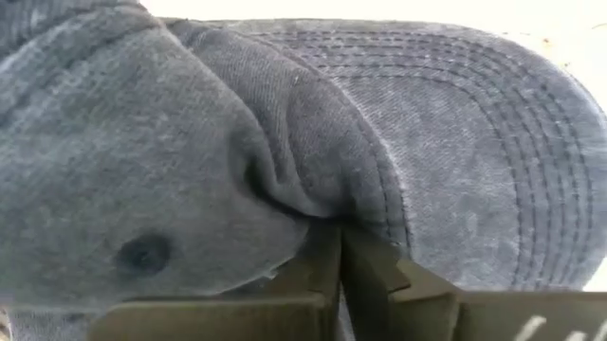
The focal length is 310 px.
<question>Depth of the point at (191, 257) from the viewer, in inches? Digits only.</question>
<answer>3.6</answer>
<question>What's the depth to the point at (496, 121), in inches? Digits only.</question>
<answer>3.6</answer>
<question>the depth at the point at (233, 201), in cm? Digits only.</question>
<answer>8.8</answer>
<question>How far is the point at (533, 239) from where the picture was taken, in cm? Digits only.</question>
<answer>10.0</answer>
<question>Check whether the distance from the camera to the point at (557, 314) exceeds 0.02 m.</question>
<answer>yes</answer>
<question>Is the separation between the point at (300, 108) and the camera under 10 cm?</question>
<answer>yes</answer>
